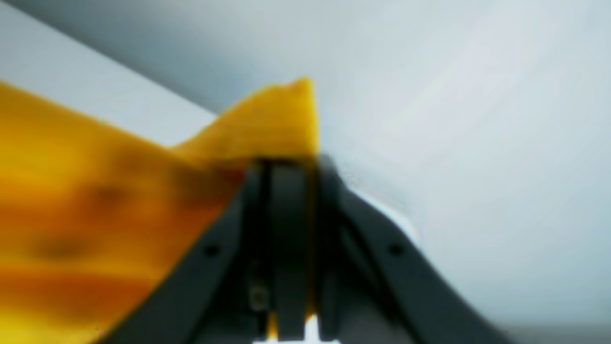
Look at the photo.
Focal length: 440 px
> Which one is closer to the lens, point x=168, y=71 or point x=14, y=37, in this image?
Point x=14, y=37.
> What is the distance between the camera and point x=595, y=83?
50.1 centimetres.
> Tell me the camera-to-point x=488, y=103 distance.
55.5 centimetres.
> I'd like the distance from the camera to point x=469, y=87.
54.0 centimetres.
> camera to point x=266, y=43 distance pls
55.1 centimetres.
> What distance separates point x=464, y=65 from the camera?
51.8 centimetres.
